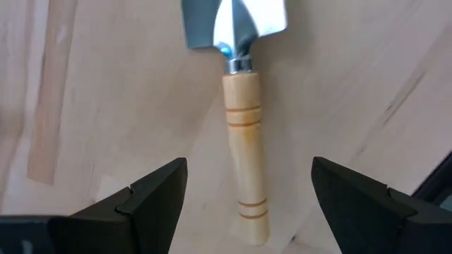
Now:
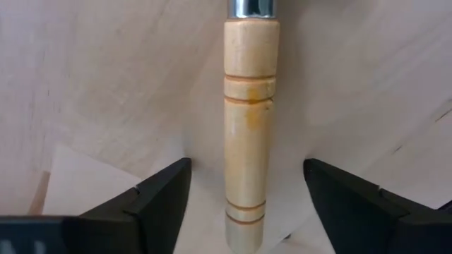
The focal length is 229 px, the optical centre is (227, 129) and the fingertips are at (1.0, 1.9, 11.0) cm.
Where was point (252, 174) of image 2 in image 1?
[254, 176]
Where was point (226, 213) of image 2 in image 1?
[239, 213]
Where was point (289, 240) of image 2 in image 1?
[296, 241]
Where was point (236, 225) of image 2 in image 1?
[247, 220]
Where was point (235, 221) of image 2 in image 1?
[245, 217]
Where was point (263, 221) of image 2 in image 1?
[267, 215]
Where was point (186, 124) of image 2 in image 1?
[198, 152]
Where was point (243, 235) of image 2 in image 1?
[252, 228]
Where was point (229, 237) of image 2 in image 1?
[245, 231]
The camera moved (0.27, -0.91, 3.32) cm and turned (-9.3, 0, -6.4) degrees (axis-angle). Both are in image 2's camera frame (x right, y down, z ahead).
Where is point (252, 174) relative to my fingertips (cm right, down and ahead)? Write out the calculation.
In image 1: (254, 176)
Lens distortion: small
Without the rotation = (254, 176) rotated by (9.3, 0, 6.4) degrees = (250, 141)
Parallax in y = 141 - 174 = -33 px
Pixels from centre = 141 - 129 = 12 px
Depth = (focal length * move down - pixels from centre * move ahead) / parallax = (229 * (-0.91) - 12 * 3.32) / (-33) = (-208.39 - 39.84) / (-33) = -248.23 / (-33) = 7.5 cm
Right of the camera = (x - centre x) * depth / focal length = (252 - 227) * 7.5 / 229 = 0.8 cm
Down from the camera = (y - centre y) * depth / focal length = (174 - 129) * 7.5 / 229 = 1.5 cm
Offset = (right, down, depth) - fingertips = (0.8, 1.5, 7.5) - (1.0, 1.9, 11.0) = (-0.2, -0.4, -3.5) cm
Would closing now pinch that exact spot? maybe
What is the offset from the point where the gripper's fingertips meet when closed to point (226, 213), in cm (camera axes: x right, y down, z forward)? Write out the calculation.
In image 1: (239, 213)
Lens distortion: small
Without the rotation = (239, 213) rotated by (9.3, 0, 6.4) degrees = (231, 174)
Parallax in y = 174 - 213 = -39 px
Pixels from centre = 174 - 129 = 45 px
Depth = (focal length * move down - pixels from centre * move ahead) / parallax = (229 * (-0.91) - 45 * 3.32) / (-39) = (-208.39 - 149.4) / (-39) = -357.79 / (-39) = 9.2 cm
Right of the camera = (x - centre x) * depth / focal length = (226 - 227) * 9.2 / 229 = 0.0 cm
Down from the camera = (y - centre y) * depth / focal length = (213 - 129) * 9.2 / 229 = 3.4 cm
Offset = (right, down, depth) - fingertips = (0.0, 3.4, 9.2) - (1.0, 1.9, 11.0) = (-1.0, 1.5, -1.8) cm
Would closing now pinch that exact spot? yes
